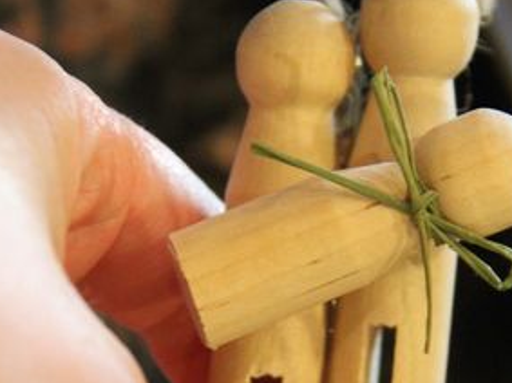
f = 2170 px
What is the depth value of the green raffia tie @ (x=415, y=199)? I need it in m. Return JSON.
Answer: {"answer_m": 0.213}
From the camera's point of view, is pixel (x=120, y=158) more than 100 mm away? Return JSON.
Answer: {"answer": true}
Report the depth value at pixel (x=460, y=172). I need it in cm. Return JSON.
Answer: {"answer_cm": 21.2}
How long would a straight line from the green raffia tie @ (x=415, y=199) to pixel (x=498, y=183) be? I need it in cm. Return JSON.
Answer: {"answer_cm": 0.8}
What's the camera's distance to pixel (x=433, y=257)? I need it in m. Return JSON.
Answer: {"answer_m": 0.223}
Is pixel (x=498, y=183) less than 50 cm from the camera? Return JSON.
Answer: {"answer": true}
